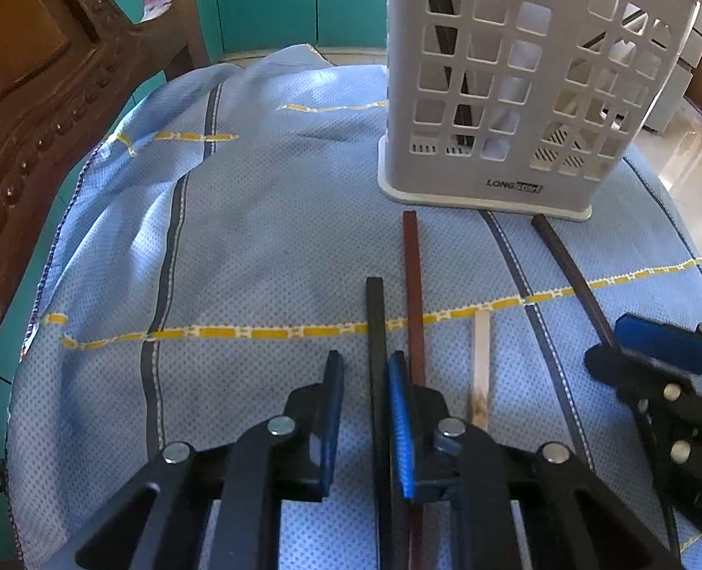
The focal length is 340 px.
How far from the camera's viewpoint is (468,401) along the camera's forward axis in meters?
0.117

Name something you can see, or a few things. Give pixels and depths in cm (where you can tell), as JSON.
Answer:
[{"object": "blue cloth", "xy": [265, 254], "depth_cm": 14.8}, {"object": "black stick", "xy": [376, 342], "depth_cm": 12.9}, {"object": "red-brown stick", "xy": [414, 299], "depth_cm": 13.9}, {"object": "carved wooden chair", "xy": [16, 86]}, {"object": "basket", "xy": [521, 86], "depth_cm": 11.0}, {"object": "pale stick", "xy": [479, 359], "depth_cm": 12.4}]

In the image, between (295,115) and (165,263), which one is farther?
(295,115)

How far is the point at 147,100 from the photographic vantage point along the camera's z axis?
173 millimetres

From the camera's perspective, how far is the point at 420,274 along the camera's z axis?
0.478ft

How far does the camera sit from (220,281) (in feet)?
0.453

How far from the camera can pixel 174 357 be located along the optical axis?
11.6cm

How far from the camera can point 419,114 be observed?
0.432ft

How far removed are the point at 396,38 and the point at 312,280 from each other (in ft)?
0.345

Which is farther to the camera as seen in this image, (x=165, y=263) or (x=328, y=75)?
(x=328, y=75)

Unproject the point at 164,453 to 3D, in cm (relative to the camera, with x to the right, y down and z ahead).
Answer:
(-4.3, 3.9, 6.3)

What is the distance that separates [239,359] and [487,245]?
0.409 feet

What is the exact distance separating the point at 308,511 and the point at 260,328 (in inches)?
2.80

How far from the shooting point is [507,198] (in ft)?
0.550

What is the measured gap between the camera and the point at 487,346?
0.415 ft

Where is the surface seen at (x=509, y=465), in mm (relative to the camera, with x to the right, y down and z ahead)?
(37, 43, 67)

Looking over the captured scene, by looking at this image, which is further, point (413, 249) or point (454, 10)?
point (413, 249)

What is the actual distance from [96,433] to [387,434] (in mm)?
115
